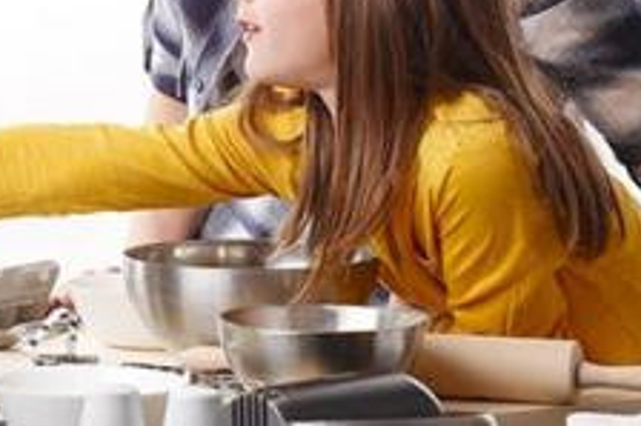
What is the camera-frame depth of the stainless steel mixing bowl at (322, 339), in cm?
212.1
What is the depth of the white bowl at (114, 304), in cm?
248.8
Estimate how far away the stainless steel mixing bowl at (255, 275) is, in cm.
235.9
